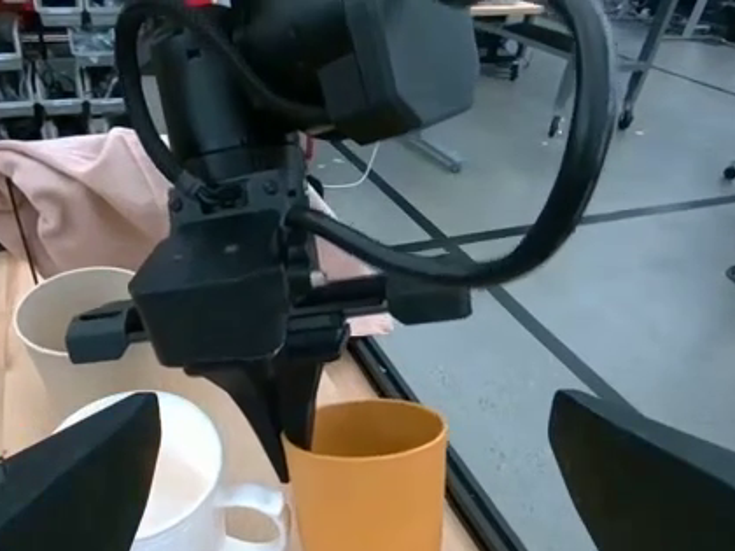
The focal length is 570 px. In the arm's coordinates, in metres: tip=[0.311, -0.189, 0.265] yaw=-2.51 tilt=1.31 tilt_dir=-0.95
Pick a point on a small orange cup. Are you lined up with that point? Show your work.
Small orange cup: pixel (370, 487)
Spot straight below the gripper: below the picture
Error right in the picture ≈ 0.026 m
Error up in the picture ≈ 0.074 m
Picture right, in the arm's axes = (cos(yaw), sin(yaw)) = (cos(-2.51), sin(-2.51)) = (-0.807, -0.590)
Picture up, in the arm's axes = (-sin(yaw), cos(yaw)) = (0.590, -0.807)
Move = error right × picture right + error up × picture up = 0.026 × (-0.807, -0.590) + 0.074 × (0.590, -0.807) = (0.023, -0.075) m
New position = tip + move = (0.311, -0.189) + (0.023, -0.075) = (0.334, -0.264) m
Distance to move = √(0.023² + (-0.075)²) = 0.078 m
Lined up (within 0.02 m)? 0.078 ≥ 0.02, so no
